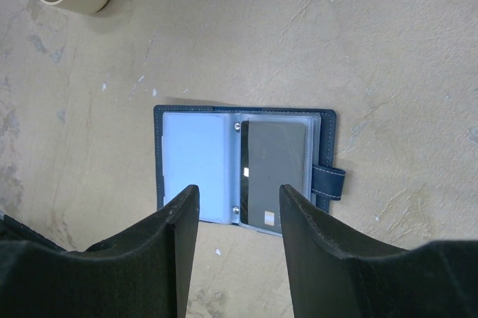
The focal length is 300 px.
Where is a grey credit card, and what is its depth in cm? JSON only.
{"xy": [277, 138], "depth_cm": 21.7}
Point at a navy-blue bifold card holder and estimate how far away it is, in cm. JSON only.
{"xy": [237, 151], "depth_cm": 24.0}
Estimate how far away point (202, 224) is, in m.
0.28
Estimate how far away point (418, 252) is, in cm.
3.8
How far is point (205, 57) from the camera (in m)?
0.25
